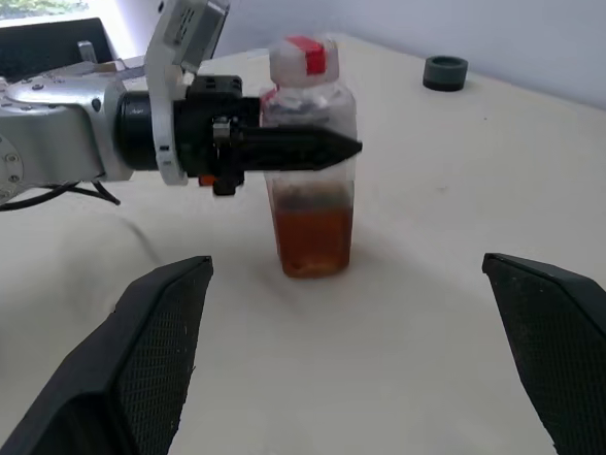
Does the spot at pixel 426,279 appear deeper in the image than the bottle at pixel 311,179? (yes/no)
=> yes
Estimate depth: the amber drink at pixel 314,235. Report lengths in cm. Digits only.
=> 28.2
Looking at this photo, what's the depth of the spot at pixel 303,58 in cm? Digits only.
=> 21.9
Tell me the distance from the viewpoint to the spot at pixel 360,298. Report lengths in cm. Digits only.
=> 29.3
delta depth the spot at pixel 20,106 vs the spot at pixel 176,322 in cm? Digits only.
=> 14.5
